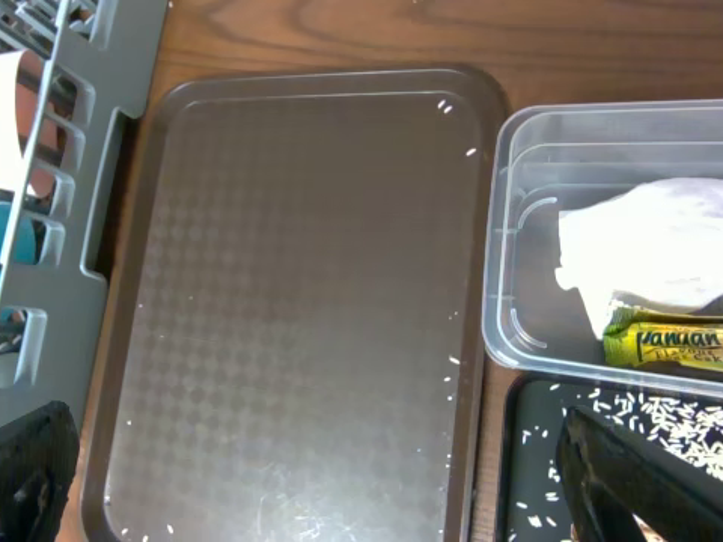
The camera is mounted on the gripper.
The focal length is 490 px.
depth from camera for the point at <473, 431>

In this image, the depth of the point at <473, 431> is roughly 328 millimetres.

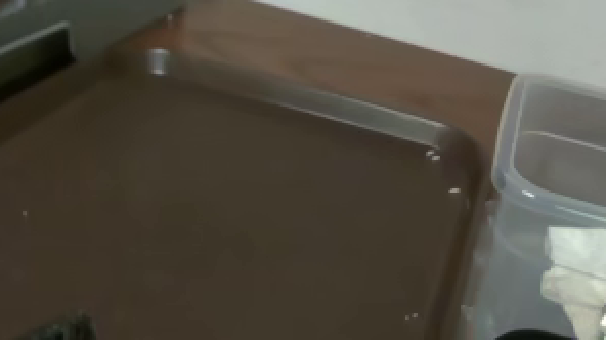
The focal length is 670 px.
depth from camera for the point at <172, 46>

In this image, the depth of the point at <172, 46> is roughly 565 millimetres.

